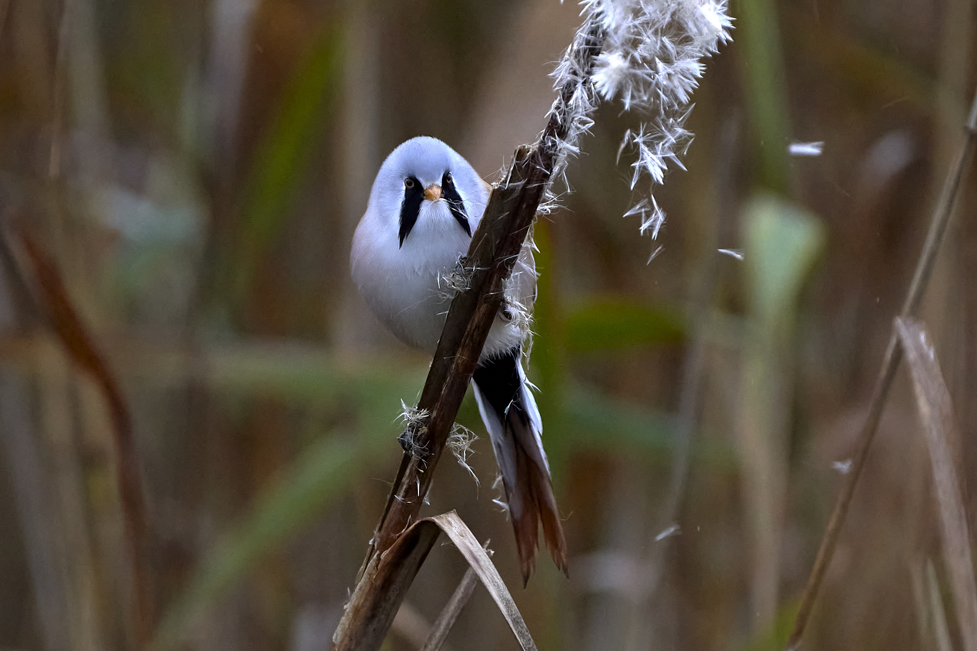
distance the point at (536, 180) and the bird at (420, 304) Best guess: 9.7 centimetres.
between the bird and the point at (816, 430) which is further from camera My answer is the point at (816, 430).
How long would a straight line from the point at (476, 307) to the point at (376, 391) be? Best guess: 12.6 centimetres.
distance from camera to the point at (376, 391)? Roughly 38.0 centimetres.
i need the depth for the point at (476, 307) About 26.0 centimetres from the camera.
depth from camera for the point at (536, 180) I'd say 24.6 centimetres.
